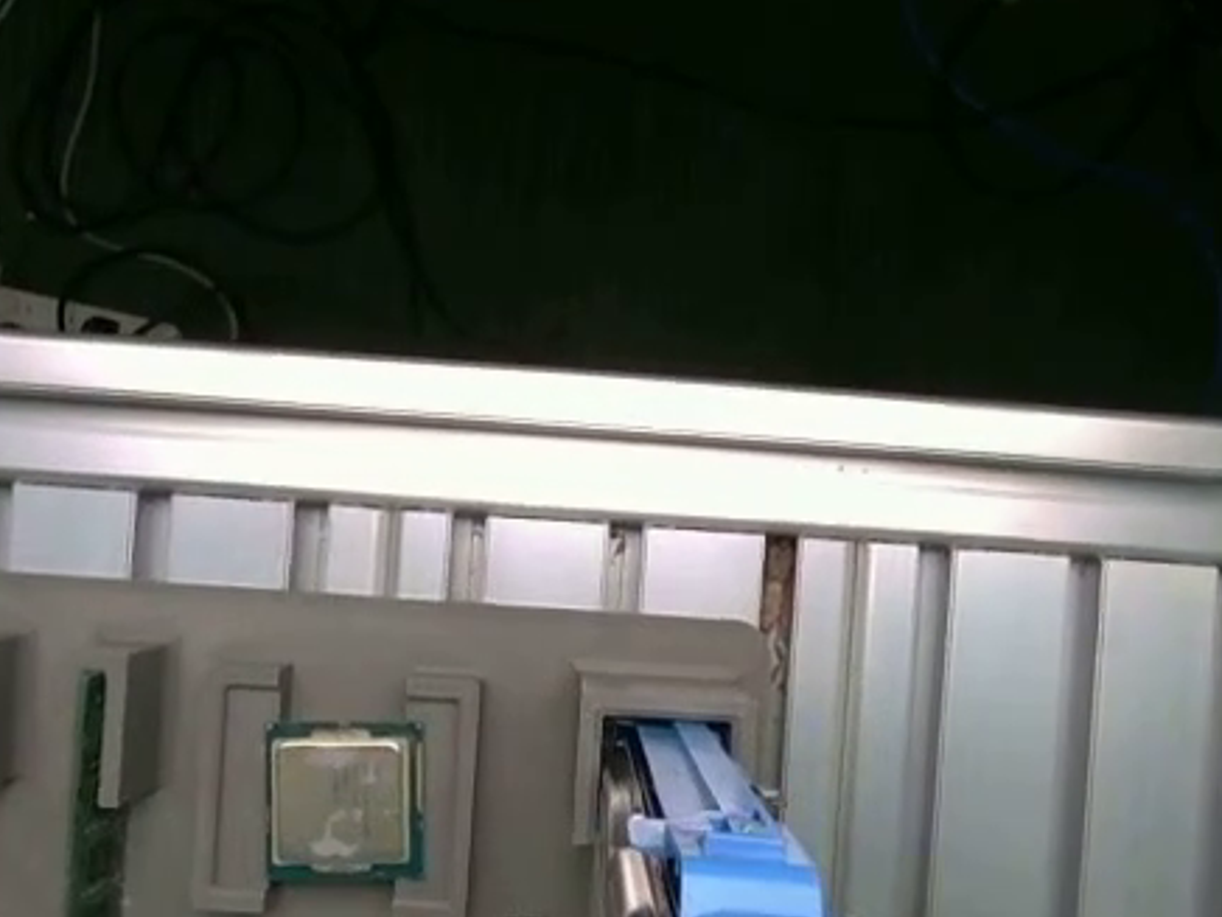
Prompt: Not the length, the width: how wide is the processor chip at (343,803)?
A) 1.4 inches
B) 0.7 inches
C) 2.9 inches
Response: A) 1.4 inches

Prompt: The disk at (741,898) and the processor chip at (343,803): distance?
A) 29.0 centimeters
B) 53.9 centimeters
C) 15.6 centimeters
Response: C) 15.6 centimeters

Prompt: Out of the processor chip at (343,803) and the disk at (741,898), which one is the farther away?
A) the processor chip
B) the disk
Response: A) the processor chip

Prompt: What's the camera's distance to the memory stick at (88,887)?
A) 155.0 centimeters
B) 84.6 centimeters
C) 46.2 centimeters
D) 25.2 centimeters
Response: D) 25.2 centimeters

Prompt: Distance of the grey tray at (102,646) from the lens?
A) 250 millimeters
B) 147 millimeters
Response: A) 250 millimeters

